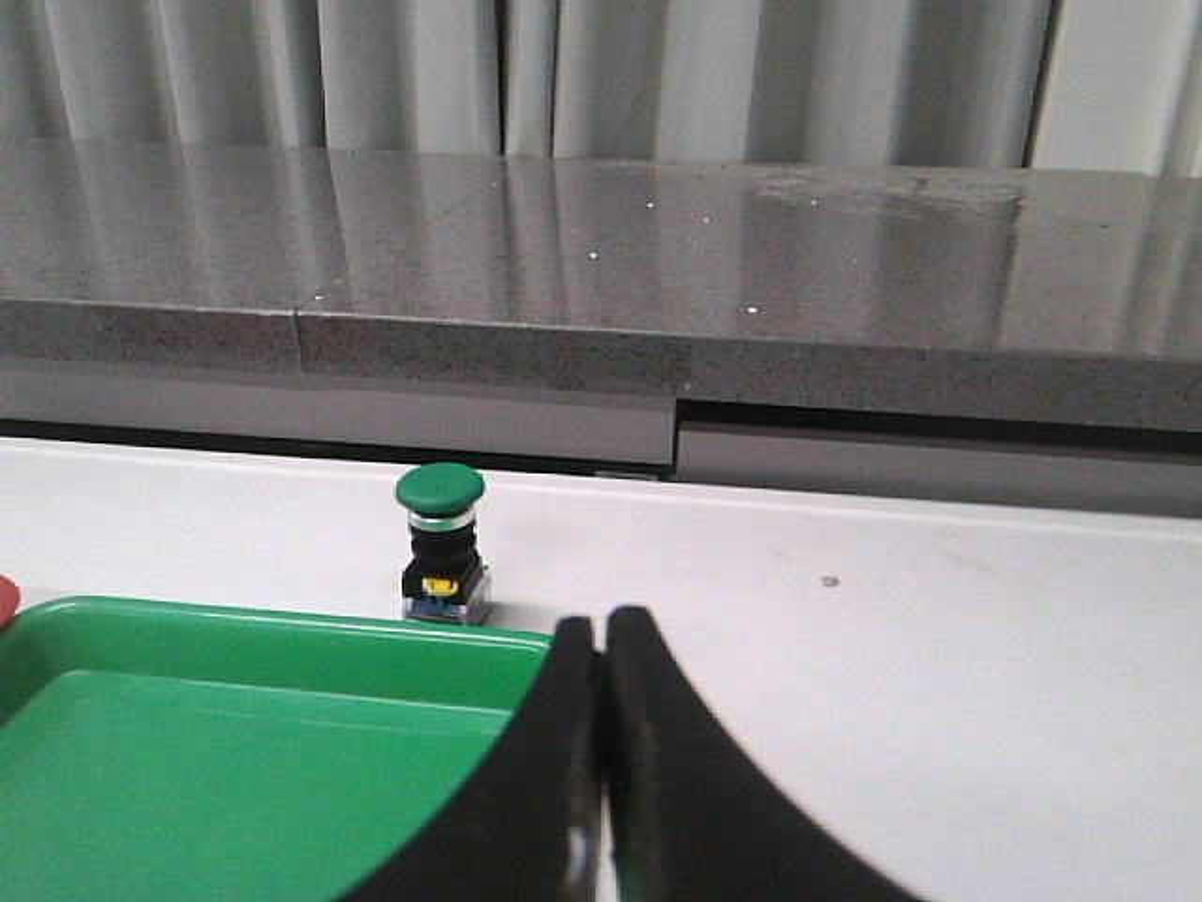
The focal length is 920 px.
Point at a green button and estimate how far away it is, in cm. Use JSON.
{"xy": [436, 489], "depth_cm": 39.3}
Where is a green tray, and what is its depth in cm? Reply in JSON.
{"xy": [198, 752], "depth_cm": 35.6}
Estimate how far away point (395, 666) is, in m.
0.38
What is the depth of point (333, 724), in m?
0.37
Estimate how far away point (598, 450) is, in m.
0.57
